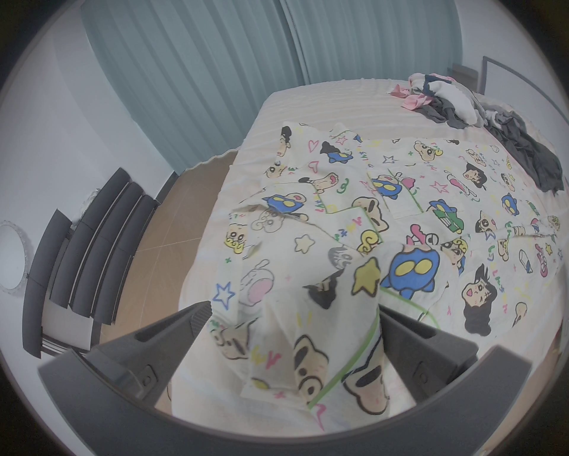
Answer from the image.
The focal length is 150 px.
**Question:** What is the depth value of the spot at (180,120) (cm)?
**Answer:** 111.9

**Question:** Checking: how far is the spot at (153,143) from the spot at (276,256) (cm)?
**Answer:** 200.4

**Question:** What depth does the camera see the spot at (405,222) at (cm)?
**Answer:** 13.8

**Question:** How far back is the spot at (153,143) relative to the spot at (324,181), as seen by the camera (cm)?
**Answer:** 101.2

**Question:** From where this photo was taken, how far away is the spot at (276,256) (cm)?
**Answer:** 16.3

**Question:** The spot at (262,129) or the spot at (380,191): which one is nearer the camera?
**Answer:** spot at (380,191)

